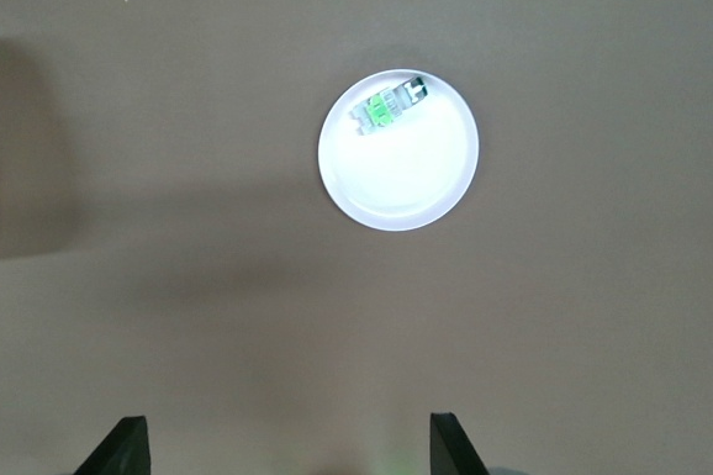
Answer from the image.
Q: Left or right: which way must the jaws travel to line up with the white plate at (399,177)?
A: Right.
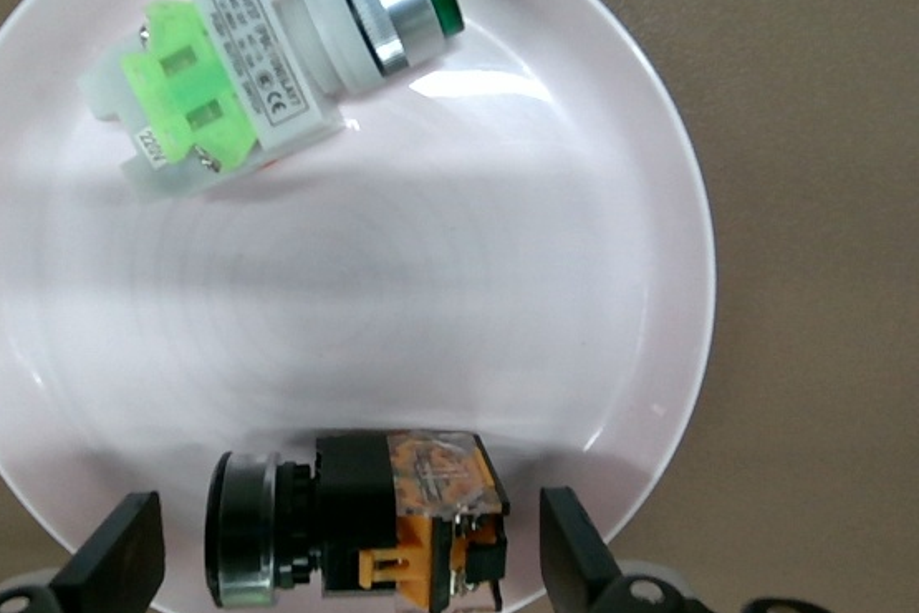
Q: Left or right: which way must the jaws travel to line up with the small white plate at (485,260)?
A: Right.
